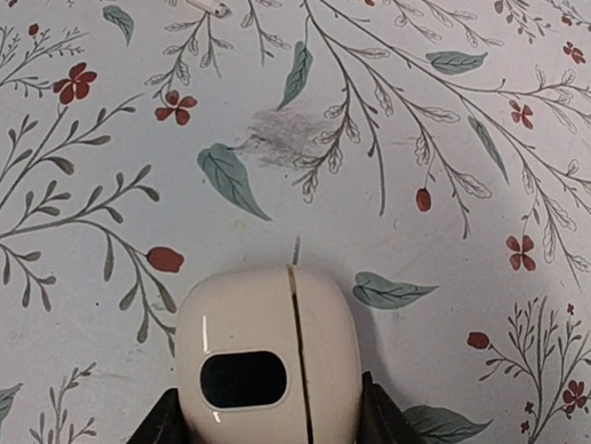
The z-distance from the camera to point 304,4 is 6.0 in.
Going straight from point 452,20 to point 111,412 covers 8.2 in.
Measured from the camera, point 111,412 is 3.7 in away.
